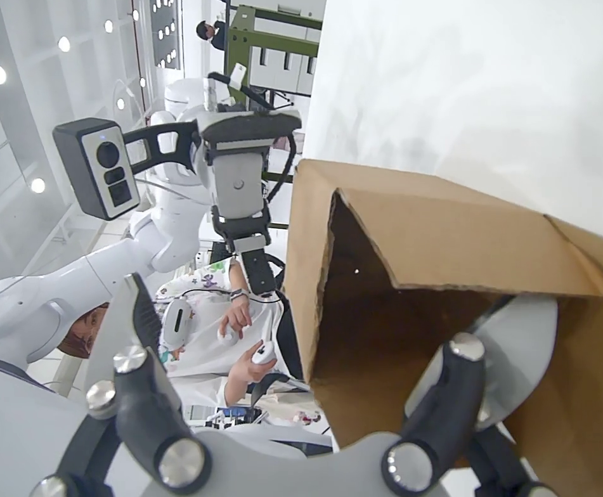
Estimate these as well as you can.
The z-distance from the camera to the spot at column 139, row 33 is 544.8 cm.
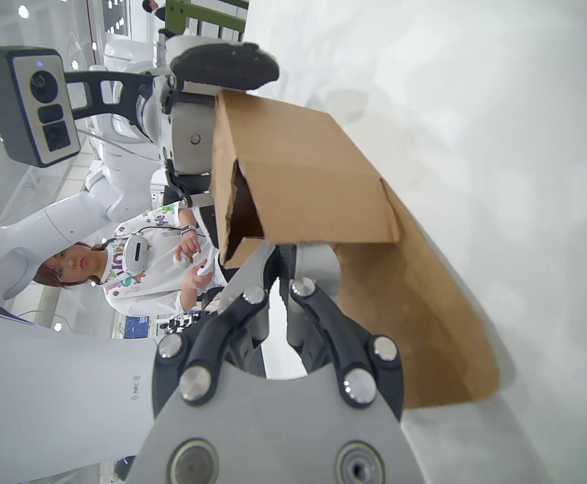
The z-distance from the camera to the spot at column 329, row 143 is 12.5 cm.
